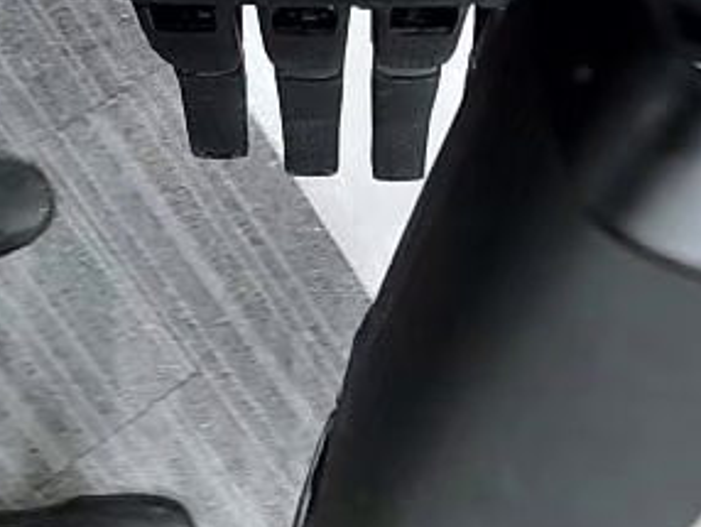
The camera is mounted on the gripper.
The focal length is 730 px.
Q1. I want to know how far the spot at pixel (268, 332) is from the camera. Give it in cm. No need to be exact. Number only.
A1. 57

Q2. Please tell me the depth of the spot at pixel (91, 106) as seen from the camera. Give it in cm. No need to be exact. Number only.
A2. 53

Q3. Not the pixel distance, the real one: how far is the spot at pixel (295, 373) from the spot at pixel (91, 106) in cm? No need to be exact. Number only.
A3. 25

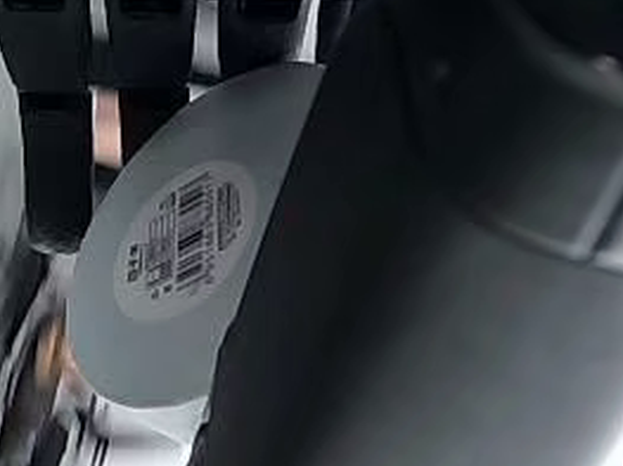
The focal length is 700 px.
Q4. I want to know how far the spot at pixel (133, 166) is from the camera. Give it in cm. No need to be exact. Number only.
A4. 13

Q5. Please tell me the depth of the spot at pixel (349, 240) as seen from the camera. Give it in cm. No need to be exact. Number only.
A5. 5

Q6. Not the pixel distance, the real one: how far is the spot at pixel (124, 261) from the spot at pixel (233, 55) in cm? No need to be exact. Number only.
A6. 4

